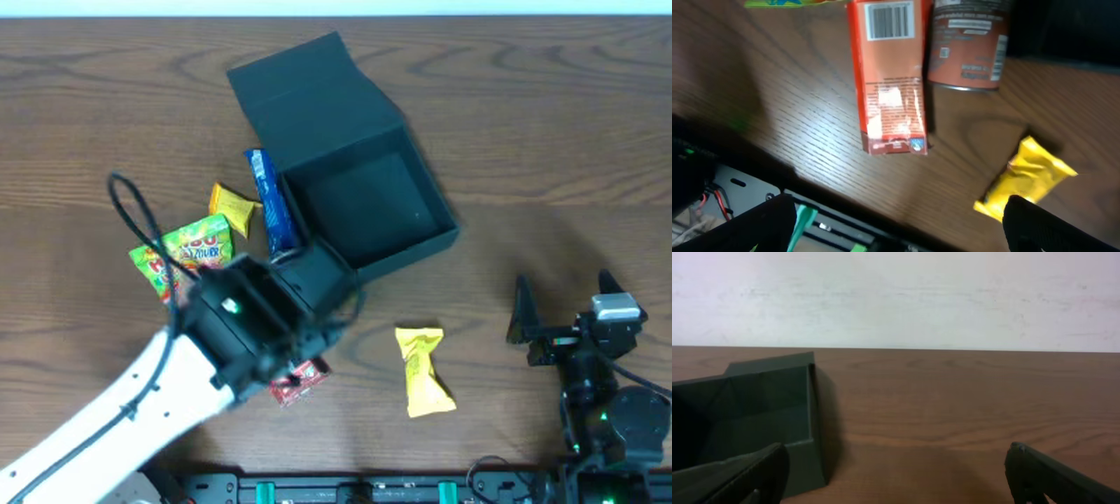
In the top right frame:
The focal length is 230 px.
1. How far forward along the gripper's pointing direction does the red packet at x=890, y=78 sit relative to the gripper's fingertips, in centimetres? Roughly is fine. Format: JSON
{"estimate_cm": 13}
